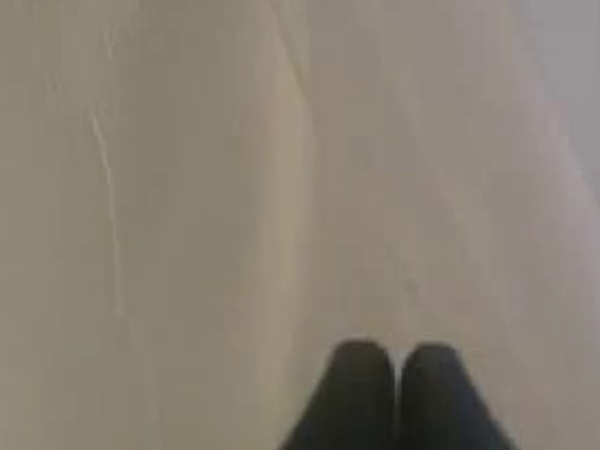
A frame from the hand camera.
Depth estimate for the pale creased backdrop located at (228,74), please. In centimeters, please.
51.3cm
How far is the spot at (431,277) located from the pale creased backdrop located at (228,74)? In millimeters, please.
134mm
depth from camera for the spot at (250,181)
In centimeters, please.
49.2cm
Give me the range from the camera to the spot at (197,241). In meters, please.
0.479m
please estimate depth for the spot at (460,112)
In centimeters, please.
52.8cm
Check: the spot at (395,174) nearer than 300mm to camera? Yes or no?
No
